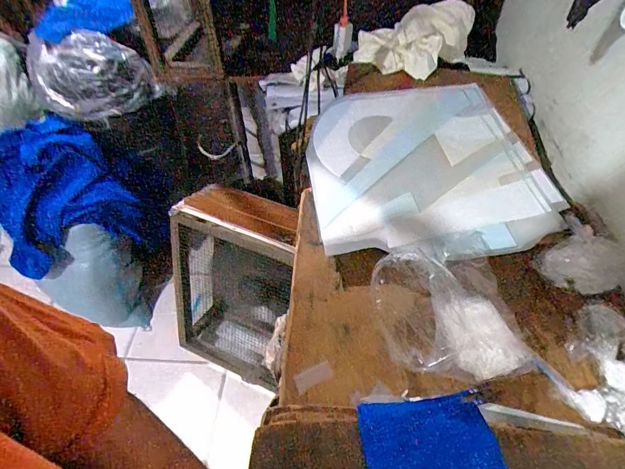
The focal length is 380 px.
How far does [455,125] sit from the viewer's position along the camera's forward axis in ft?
2.959

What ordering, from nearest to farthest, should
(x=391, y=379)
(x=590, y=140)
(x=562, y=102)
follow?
(x=391, y=379) → (x=590, y=140) → (x=562, y=102)

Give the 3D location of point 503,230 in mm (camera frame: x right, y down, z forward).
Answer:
(360, -7, 710)

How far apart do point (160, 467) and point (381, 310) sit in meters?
0.399

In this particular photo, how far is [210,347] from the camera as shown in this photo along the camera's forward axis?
4.507ft

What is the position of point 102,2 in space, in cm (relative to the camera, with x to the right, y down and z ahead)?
(-80.1, -88.4, 143.3)

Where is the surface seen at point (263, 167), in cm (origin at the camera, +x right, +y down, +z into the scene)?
(-26.7, -36.4, 203.0)

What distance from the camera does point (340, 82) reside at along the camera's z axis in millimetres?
1132

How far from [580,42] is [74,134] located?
1.388 meters

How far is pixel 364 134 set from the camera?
0.869 meters

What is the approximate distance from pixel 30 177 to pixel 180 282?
1.945 ft

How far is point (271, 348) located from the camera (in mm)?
742

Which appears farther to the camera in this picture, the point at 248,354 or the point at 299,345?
the point at 248,354

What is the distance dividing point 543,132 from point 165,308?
1.484 meters

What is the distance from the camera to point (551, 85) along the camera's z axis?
3.147ft

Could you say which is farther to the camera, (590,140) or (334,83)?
(334,83)

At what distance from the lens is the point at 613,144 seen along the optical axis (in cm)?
72.2

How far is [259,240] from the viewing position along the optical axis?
40.21 inches

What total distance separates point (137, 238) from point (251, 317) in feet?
1.709

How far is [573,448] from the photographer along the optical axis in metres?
0.513

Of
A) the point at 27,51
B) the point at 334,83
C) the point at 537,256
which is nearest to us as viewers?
the point at 537,256

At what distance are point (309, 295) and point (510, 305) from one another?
13.81 inches
